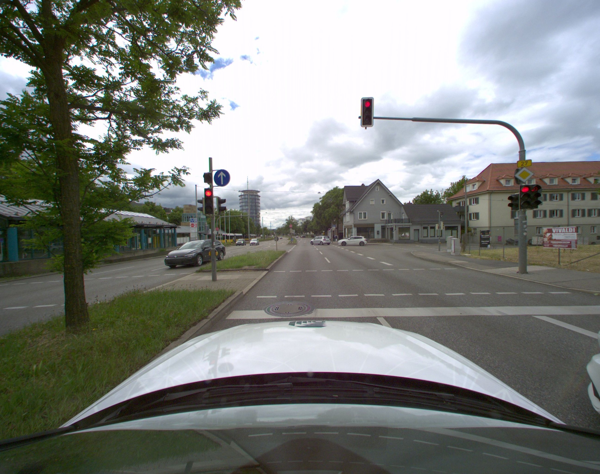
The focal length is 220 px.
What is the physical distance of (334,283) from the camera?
23.6ft

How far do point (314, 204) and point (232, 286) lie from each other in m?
56.4

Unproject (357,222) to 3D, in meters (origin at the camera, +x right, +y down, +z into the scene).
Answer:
(10.37, -2.52, 43.63)

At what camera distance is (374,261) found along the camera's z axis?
524 inches

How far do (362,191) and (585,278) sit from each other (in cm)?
4245

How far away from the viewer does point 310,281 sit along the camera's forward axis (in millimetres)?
7649

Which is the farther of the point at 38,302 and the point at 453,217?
the point at 453,217

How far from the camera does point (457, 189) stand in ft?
177

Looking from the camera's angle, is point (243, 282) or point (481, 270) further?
point (481, 270)

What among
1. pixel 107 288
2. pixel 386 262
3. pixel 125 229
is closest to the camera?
pixel 125 229

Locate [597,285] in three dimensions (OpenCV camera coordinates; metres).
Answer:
(8.09, 1.36, 6.19)

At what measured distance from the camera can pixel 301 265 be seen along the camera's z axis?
11.7 m

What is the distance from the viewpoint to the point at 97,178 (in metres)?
3.47

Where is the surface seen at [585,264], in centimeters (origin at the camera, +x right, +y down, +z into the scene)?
(1101, 112, 879)

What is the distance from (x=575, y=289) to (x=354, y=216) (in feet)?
124

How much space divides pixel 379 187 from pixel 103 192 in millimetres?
44481

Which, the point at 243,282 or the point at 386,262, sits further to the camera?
the point at 386,262

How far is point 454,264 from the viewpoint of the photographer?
11.1 metres

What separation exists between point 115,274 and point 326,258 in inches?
454

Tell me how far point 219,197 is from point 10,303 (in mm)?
5043

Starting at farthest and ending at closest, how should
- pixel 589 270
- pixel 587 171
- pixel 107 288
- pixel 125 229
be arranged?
pixel 587 171, pixel 589 270, pixel 107 288, pixel 125 229

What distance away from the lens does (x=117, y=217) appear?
11.6ft

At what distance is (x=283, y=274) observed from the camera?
9029 millimetres
